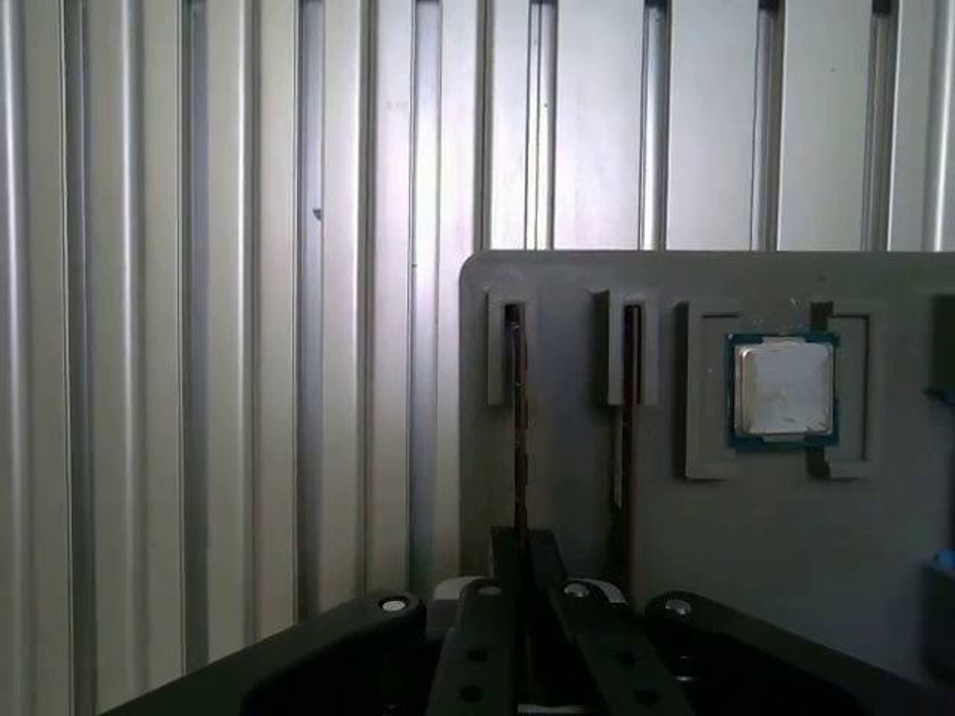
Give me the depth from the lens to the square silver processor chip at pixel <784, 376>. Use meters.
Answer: 0.187
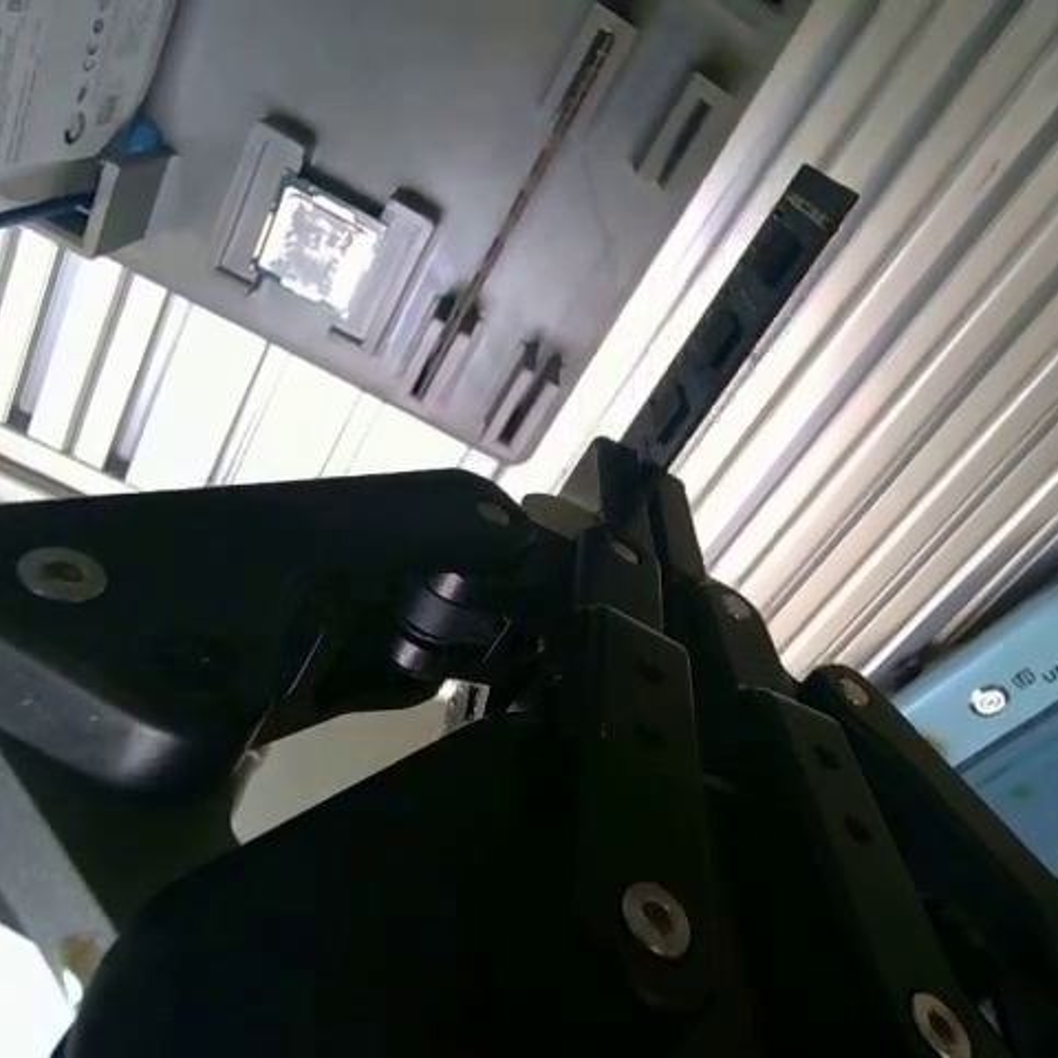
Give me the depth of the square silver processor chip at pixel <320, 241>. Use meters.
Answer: 0.298
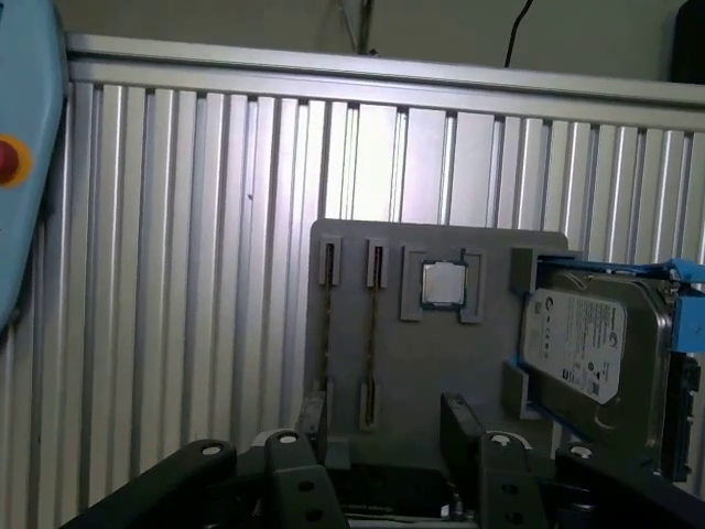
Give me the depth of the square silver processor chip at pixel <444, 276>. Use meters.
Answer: 0.334
